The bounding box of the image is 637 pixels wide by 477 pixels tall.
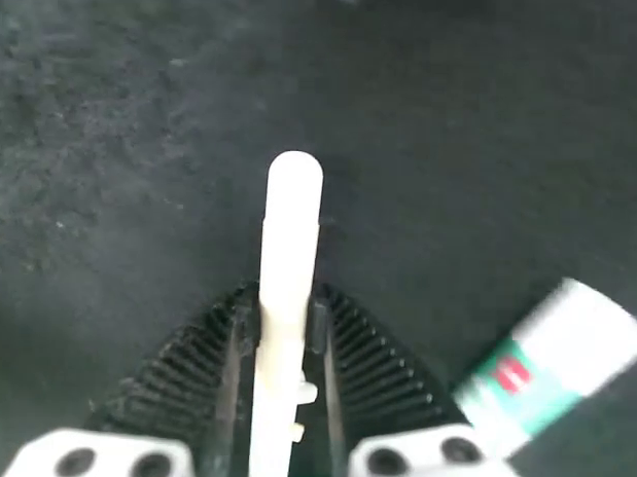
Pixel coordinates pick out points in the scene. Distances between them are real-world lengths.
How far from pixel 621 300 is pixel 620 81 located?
6.3 cm

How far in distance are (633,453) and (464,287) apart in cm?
9.9

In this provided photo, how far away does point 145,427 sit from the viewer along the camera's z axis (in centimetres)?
8.3

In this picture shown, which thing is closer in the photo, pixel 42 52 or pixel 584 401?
pixel 42 52

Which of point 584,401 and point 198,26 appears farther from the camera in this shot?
point 584,401

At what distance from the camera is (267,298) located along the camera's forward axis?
122 mm

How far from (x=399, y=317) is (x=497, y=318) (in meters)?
0.029

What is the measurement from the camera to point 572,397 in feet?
0.415

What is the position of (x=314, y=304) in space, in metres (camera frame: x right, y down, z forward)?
(-0.001, 0.017, 0.121)

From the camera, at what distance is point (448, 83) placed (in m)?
0.109

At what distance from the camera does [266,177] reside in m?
0.120

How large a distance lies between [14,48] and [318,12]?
70mm

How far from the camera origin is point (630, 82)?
10.8 centimetres

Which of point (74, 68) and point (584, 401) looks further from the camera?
point (584, 401)

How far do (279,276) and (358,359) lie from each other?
29 millimetres

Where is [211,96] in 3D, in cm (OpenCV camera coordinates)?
(-2.5, -3.4, 11.0)

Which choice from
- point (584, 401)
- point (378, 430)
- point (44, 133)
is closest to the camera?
point (378, 430)

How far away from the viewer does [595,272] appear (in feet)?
0.433

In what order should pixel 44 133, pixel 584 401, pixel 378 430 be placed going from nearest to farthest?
pixel 378 430 < pixel 44 133 < pixel 584 401

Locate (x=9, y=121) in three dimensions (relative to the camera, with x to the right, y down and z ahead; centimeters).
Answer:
(-7.6, -2.9, 11.3)

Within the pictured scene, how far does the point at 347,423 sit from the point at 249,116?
72 mm

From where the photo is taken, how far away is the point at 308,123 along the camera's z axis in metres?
0.113

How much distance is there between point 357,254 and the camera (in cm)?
13.0
